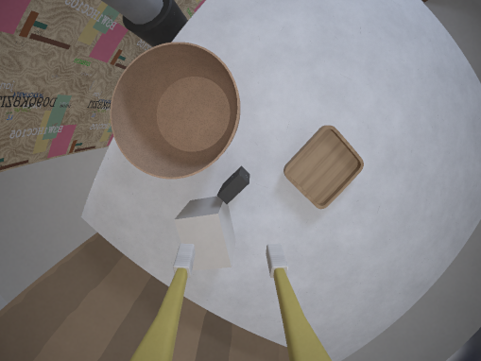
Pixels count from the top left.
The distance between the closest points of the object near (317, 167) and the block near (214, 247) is 9.3 cm.
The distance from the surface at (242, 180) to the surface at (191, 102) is 14.0 cm.
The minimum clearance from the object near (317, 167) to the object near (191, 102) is 8.8 cm.
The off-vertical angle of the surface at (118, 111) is 1°.
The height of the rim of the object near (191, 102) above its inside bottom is 9.3 cm.
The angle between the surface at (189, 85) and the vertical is 90°.
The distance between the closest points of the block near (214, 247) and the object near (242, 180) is 0.9 cm.
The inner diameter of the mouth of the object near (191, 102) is 14.7 cm.
